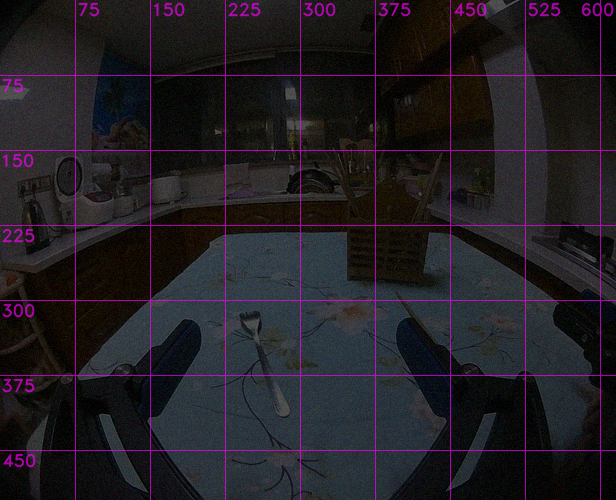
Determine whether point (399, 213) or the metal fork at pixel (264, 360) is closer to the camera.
metal fork at pixel (264, 360)
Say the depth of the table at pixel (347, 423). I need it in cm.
15.9
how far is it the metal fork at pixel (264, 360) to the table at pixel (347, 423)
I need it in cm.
11.5
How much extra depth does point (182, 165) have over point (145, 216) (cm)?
92.4
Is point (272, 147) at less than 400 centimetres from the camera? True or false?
True.
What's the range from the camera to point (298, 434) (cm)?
15.2
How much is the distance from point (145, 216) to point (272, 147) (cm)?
130.1
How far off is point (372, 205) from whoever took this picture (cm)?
43.5
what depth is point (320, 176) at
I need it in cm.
151.9
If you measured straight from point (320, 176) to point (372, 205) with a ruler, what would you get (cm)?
116.2
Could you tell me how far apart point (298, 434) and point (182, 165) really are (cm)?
241.5
